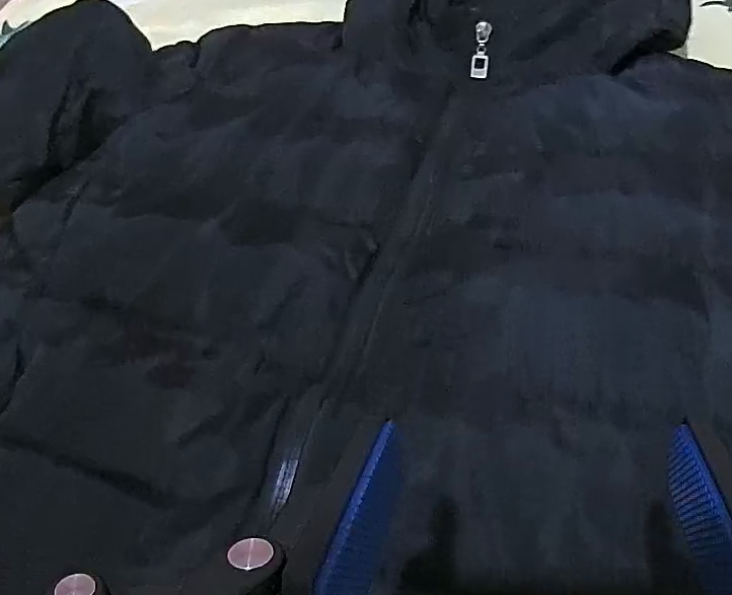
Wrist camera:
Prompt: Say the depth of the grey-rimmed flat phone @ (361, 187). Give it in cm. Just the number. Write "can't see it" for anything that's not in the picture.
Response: can't see it

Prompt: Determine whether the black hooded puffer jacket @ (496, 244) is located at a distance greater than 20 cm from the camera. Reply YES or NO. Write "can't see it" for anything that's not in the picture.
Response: YES

